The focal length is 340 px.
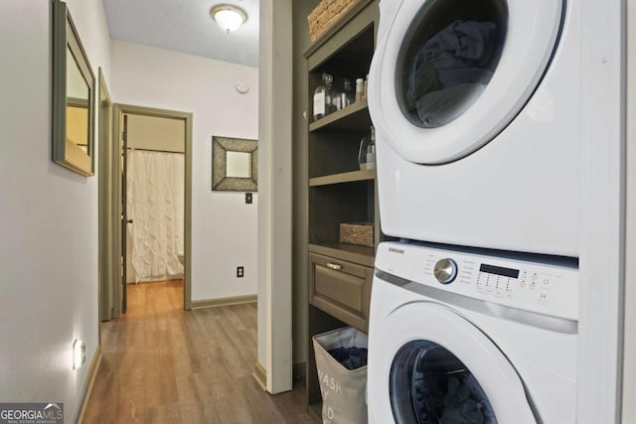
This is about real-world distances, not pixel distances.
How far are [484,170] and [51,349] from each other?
1.57 meters

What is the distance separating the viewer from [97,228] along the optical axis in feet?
8.02

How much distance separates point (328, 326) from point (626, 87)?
1.59m

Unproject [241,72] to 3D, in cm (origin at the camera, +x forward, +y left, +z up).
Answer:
(373, 84, 154)

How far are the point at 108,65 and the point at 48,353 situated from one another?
2.68 metres

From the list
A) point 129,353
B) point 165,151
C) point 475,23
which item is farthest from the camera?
point 165,151

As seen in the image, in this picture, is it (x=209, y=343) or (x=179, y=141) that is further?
(x=179, y=141)

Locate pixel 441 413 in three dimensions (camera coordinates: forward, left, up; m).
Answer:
(0.88, -0.32, -0.53)

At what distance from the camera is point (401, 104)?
0.93 metres

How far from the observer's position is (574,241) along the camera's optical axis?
0.54 m

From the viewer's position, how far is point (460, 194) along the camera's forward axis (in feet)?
2.39

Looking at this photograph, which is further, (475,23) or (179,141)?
(179,141)

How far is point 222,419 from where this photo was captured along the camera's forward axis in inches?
65.6

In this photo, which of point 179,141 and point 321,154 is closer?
point 321,154

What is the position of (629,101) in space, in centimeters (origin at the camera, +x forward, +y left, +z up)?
(47, -43, 15)

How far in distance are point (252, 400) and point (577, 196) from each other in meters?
1.85

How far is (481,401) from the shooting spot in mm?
756

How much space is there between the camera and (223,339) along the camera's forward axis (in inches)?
107

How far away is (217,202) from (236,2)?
1.89 metres

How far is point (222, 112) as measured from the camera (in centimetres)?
365

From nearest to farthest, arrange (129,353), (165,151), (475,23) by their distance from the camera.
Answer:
(475,23) < (129,353) < (165,151)

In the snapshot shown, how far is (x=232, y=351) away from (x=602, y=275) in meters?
2.45

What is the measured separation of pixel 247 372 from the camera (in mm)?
2158
